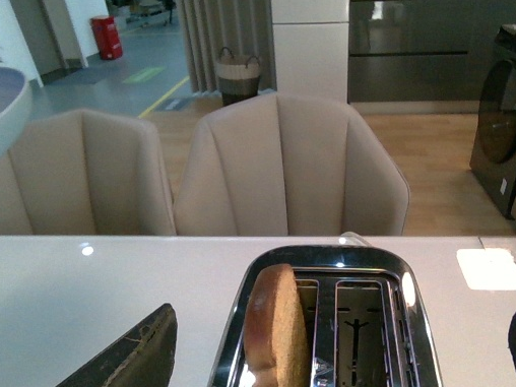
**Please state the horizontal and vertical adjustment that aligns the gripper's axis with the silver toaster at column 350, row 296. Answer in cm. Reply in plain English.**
It's 2.7 cm right and 14.8 cm down in the gripper's frame.

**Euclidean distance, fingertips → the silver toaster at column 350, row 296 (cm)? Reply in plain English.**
I estimate 24.3 cm.

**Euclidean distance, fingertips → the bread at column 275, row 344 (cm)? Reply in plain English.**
I estimate 15.3 cm.

